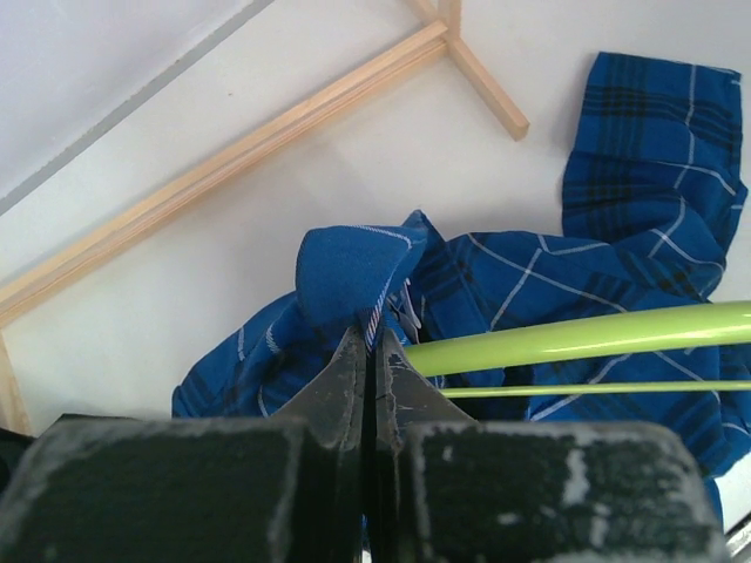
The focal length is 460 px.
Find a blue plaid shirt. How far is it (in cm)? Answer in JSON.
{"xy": [655, 192], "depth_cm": 40.8}
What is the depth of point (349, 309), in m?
0.137
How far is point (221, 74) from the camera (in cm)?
54.5
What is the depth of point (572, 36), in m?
0.483
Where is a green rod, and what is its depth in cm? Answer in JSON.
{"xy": [712, 323], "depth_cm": 12.5}
